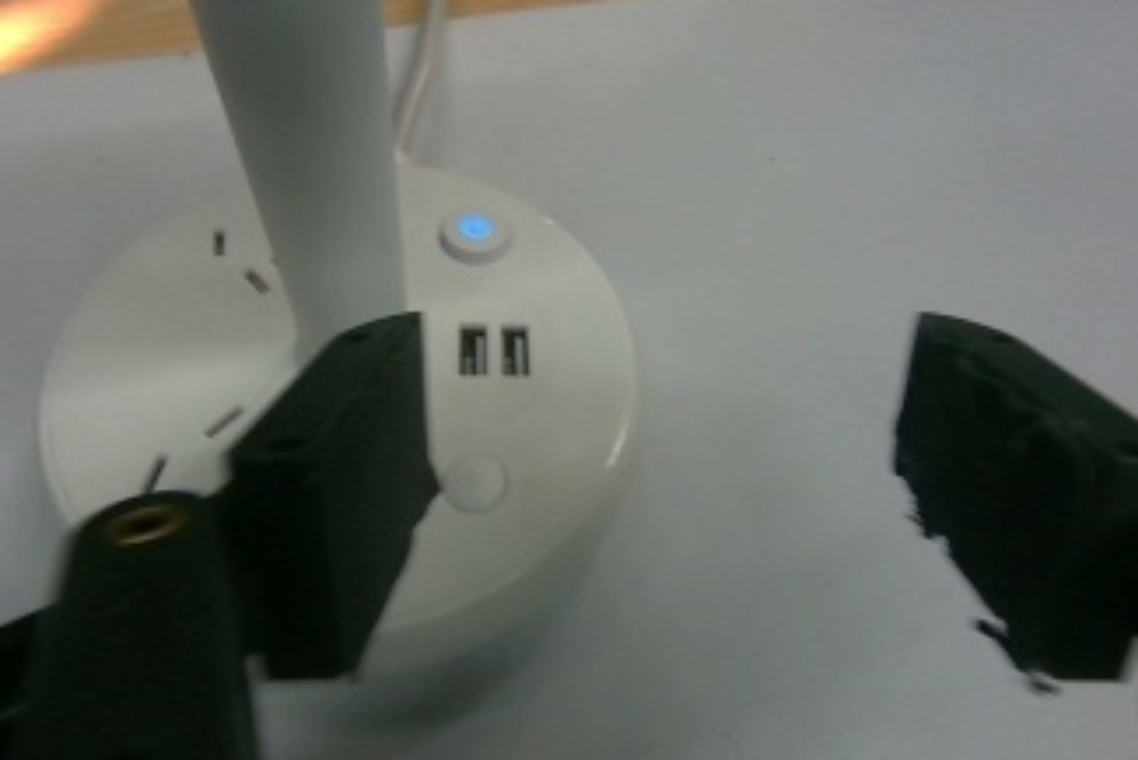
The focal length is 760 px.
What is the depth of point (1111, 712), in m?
0.16
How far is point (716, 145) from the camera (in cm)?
25.5
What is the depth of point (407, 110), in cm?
24.1
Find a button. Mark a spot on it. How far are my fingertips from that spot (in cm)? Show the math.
Where the fingertips would meet: at (660, 390), depth ≈ 11.4 cm
Button: at (474, 481), depth ≈ 14.0 cm
Forward = object depth − fingertip depth = 14.0 − 11.4 = 2.6 cm
Right of the fingertips ≈ -3.2 cm
Down from the fingertips ≈ 1.9 cm
Distance = √(forward² + right² + down²) = √(2.6² + (-3.2)² + 1.9²) = 4.5 cm
